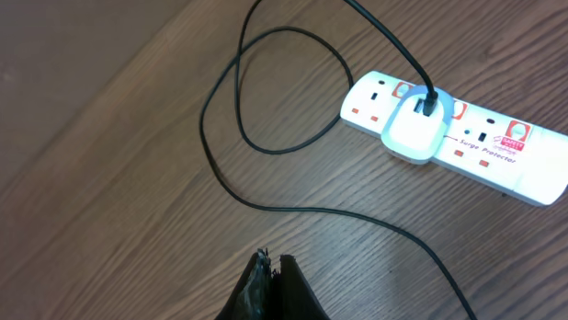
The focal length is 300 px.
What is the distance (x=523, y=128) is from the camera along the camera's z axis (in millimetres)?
274

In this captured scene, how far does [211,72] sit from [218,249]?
25.4cm

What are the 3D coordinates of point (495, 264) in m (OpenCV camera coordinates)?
(0.198, 0.098, 0.280)

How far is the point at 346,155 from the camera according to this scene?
34.8cm

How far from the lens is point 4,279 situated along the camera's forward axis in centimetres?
49.9

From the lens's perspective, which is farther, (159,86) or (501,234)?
(159,86)

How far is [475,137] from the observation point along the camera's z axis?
0.283 metres

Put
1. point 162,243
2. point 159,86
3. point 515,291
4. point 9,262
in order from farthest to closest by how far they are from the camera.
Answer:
point 9,262 > point 159,86 > point 162,243 > point 515,291

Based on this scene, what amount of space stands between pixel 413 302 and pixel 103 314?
41.0 centimetres

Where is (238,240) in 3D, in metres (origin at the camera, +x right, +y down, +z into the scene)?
(-0.057, 0.100, 0.371)

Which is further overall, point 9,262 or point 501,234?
point 9,262

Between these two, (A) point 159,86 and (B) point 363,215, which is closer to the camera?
(B) point 363,215

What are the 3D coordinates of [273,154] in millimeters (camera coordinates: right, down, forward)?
(-14, -6, 379)

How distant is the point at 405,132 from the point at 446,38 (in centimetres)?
14.8

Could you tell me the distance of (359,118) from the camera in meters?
0.326

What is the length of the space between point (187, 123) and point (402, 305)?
1.167ft

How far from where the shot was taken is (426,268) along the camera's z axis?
0.298 meters

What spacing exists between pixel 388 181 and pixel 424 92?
0.101 m

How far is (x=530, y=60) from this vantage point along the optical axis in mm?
305

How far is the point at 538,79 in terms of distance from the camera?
0.981ft

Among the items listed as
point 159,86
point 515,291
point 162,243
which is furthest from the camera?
point 159,86

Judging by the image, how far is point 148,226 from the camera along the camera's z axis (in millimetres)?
421

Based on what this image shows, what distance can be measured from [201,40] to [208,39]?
0.47 inches
